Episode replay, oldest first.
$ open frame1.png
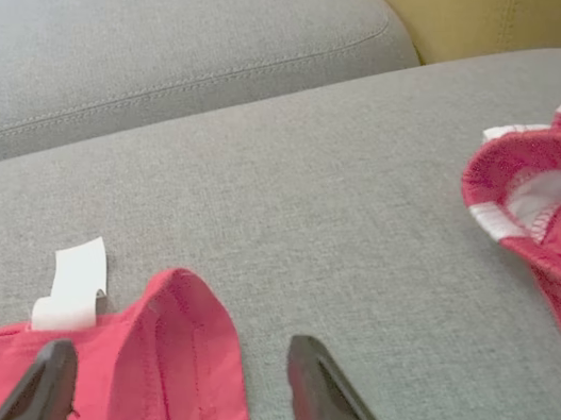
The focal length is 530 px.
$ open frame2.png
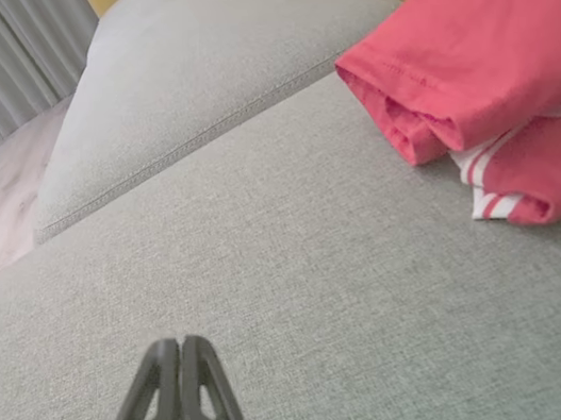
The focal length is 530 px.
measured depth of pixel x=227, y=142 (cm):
44
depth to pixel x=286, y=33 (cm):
70
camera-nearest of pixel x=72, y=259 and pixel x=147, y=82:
pixel x=72, y=259
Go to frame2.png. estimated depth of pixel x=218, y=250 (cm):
29
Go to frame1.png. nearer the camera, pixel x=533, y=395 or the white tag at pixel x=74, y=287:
pixel x=533, y=395
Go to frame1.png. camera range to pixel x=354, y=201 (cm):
26
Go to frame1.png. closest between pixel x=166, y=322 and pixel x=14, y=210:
pixel x=166, y=322
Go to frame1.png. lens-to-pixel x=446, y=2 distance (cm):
55
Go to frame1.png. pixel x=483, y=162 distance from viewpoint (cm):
23
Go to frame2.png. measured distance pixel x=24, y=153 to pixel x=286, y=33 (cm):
256
